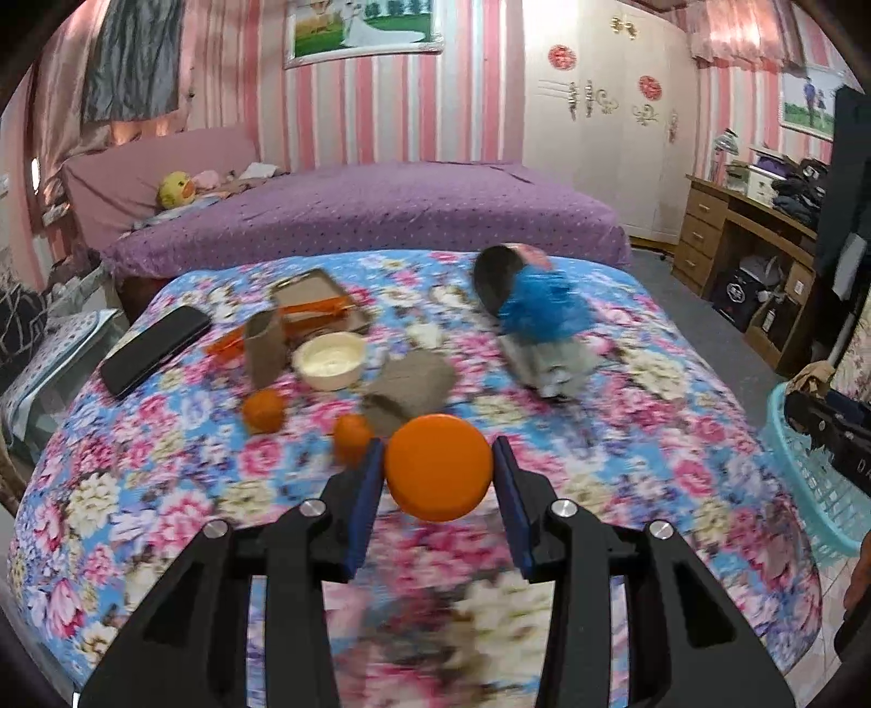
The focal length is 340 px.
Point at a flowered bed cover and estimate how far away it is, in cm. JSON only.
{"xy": [164, 490], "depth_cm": 16.2}
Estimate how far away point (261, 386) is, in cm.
25.4
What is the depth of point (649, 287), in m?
1.685
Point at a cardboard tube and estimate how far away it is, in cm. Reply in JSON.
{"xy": [264, 349], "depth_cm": 23.7}
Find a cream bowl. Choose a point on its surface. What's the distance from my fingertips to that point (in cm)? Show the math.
Where the fingertips would meet: at (435, 445), depth: about 13.1 cm
Cream bowl: at (330, 360), depth: about 27.7 cm
Ahead = object depth - fingertip depth = 27.7 - 13.1 = 14.6 cm
Right of the fingertips: about -9.1 cm
Down from the fingertips: about -3.3 cm
Total distance = sqrt(ahead^2 + right^2 + down^2) = sqrt(14.6^2 + (-9.1)^2 + (-3.3)^2) = 17.5 cm
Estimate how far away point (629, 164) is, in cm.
193.0
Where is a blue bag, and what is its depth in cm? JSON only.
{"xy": [545, 308], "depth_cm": 23.2}
